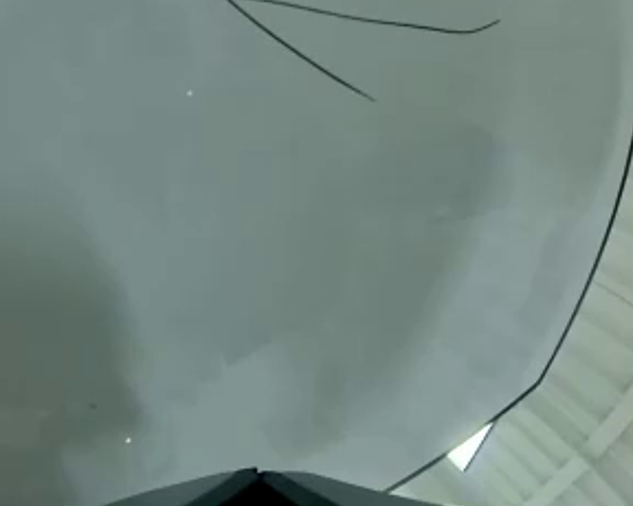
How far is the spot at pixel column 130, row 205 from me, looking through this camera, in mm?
134 millimeters
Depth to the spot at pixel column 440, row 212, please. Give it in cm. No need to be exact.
24 centimeters
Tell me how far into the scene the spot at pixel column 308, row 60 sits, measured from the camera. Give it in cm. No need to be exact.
15 centimeters
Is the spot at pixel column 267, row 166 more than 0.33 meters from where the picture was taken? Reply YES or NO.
NO
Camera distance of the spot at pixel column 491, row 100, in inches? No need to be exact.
9 inches
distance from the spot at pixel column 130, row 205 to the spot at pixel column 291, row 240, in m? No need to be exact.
0.09 meters
